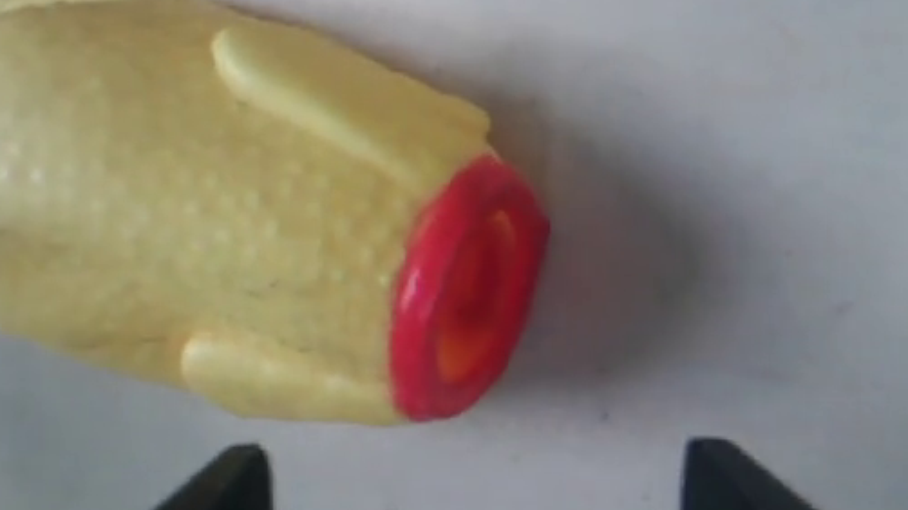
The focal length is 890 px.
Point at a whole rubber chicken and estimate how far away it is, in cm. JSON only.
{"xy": [167, 187], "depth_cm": 14.8}
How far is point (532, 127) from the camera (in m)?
0.186
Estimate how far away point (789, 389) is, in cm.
16.7
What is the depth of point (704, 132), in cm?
17.0
